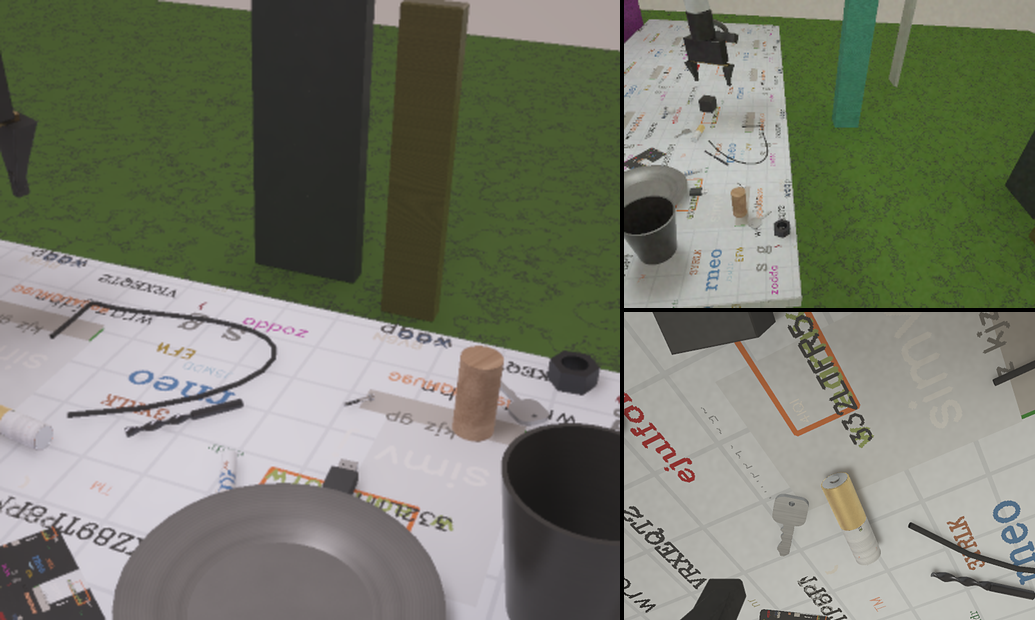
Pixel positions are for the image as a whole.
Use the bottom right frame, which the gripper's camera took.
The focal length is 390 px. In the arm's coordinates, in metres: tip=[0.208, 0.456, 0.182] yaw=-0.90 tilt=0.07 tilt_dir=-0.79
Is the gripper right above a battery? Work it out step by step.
Battery: at (851, 518)
Going straight down, the gripper lands at: (879, 414)
Gap right in the image ≈ -0.019 m
Gap up in the image ≈ -0.061 m
Image right, in the arm's axes = (cos(yaw), sin(yaw)) = (cos(-0.90), sin(-0.90)) = (0.622, -0.783)
Image up, in the arm's axes = (-sin(yaw), cos(yaw)) = (0.783, 0.622)
Move = gap right × image right + gap up × image up = -0.019 × (0.622, -0.783) + (-0.061) × (0.783, 0.622) = (-0.060, -0.023) m
Target = tip + move = (0.208, 0.456) + (-0.060, -0.023) = (0.148, 0.433) m
Length of the move = √((-0.060)² + (-0.023)²) = 0.064 m
Lined up (within 0.02 m)? 0.064 ≥ 0.02, so no
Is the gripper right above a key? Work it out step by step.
Key: at (789, 518)
Going straight down, the gripper lands at: (879, 414)
Gap right in the image ≈ -0.061 m
Gap up in the image ≈ -0.070 m
Image right, in the arm's axes = (cos(yaw), sin(yaw)) = (cos(-0.90), sin(-0.90)) = (0.622, -0.783)
Image up, in the arm's axes = (-sin(yaw), cos(yaw)) = (0.783, 0.622)
Move = gap right × image right + gap up × image up = -0.061 × (0.622, -0.783) + (-0.070) × (0.783, 0.622) = (-0.093, 0.004) m
Target = tip + move = (0.208, 0.456) + (-0.093, 0.004) = (0.115, 0.460) m
Length of the move = √((-0.093)² + 0.004²) = 0.093 m
Lined up (within 0.02 m)? 0.093 ≥ 0.02, so no
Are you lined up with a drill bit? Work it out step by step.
Drill bit: at (986, 585)
Going straight down, the gripper lands at: (879, 414)
Gap right in the image ≈ 0.079 m
Gap up in the image ≈ -0.140 m
Image right, in the arm's axes = (cos(yaw), sin(yaw)) = (cos(-0.90), sin(-0.90)) = (0.622, -0.783)
Image up, in the arm's axes = (-sin(yaw), cos(yaw)) = (0.783, 0.622)
Move = gap right × image right + gap up × image up = 0.079 × (0.622, -0.783) + (-0.140) × (0.783, 0.622) = (-0.060, -0.149) m
Target = tip + move = (0.208, 0.456) + (-0.060, -0.149) = (0.148, 0.307) m
Length of the move = √((-0.060)² + (-0.149)²) = 0.161 m
Lined up (within 0.02 m)? 0.161 ≥ 0.02, so no
